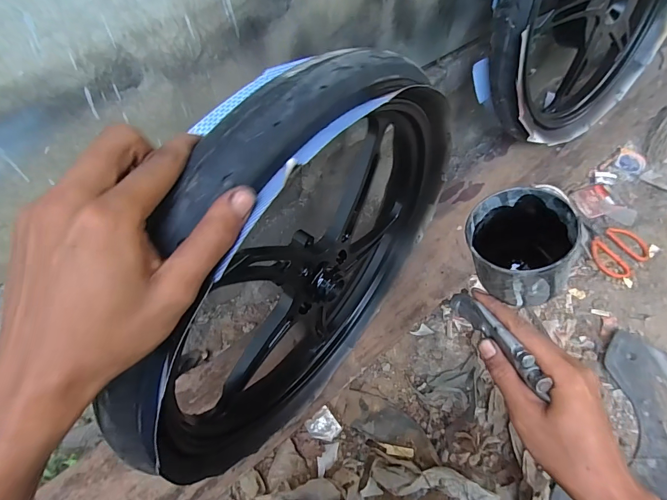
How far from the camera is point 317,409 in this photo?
62.5cm

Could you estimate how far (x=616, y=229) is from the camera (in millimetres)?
794

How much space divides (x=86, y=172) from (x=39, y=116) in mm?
280

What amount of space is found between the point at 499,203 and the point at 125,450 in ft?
1.192

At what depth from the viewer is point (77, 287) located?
154 millimetres

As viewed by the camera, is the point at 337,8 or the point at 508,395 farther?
the point at 337,8

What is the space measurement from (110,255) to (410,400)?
62.9 centimetres

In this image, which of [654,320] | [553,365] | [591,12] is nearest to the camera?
[553,365]

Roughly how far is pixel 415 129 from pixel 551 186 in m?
0.538

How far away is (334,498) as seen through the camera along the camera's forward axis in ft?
1.872

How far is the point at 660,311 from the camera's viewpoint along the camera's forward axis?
28.03 inches

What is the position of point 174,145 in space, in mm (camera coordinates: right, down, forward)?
(-91, -59, 196)

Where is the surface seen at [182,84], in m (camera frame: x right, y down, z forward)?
(-0.184, -0.201, 0.419)

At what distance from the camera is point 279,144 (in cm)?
21.2

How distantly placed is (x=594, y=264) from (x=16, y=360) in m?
0.935

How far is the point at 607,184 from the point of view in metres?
0.869

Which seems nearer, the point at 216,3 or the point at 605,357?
the point at 216,3

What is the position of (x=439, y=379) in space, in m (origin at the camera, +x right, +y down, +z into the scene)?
(0.197, 0.244, 0.666)

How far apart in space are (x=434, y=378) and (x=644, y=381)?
377mm

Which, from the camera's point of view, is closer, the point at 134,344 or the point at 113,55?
the point at 134,344

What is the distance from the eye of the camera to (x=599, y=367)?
67.6cm

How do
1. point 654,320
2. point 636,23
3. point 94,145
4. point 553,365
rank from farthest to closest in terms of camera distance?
point 636,23
point 654,320
point 553,365
point 94,145

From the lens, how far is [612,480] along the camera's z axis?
26.6cm
